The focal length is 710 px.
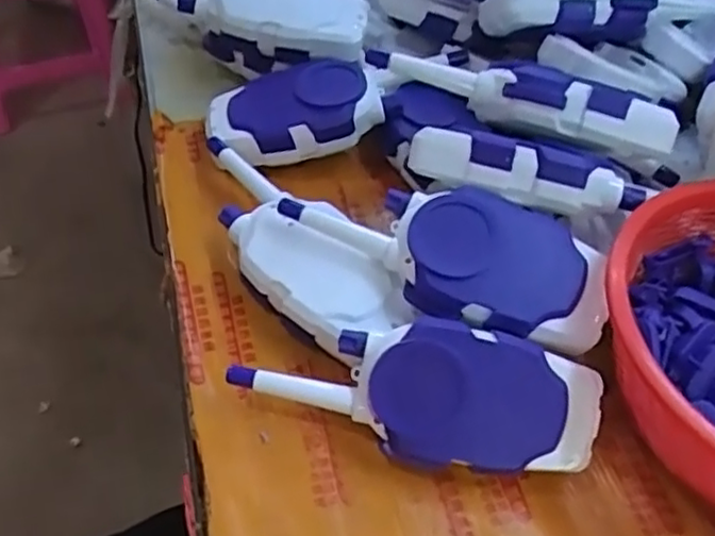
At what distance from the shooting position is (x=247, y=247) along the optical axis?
1.236 feet

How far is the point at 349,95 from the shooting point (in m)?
0.430

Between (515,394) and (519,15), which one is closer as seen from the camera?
(515,394)

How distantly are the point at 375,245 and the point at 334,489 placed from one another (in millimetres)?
120

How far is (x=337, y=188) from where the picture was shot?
0.453 meters

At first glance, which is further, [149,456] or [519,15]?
[149,456]

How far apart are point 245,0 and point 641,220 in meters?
0.290

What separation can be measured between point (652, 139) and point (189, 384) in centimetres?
27.1

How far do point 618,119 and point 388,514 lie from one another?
22.8 centimetres

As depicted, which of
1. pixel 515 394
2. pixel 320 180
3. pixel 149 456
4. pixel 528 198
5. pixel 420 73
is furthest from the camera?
pixel 149 456

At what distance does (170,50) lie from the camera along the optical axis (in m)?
0.541

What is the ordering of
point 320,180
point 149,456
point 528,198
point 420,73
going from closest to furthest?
point 528,198
point 420,73
point 320,180
point 149,456

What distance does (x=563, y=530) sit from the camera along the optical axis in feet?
1.074

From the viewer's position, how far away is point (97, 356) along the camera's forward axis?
1220mm

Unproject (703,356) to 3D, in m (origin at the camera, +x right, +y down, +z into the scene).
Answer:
(0.166, 0.042, 0.342)

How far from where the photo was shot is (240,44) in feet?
1.555

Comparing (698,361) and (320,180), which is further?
(320,180)

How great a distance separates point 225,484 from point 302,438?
4.5 cm

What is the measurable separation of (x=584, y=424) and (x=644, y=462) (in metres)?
0.059

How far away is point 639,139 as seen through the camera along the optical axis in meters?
0.375

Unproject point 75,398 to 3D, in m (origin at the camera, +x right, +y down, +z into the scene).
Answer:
(-0.459, 0.212, 1.161)

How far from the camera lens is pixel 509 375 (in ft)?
1.044

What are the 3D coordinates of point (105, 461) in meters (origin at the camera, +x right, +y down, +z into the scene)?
(-0.403, 0.309, 1.145)
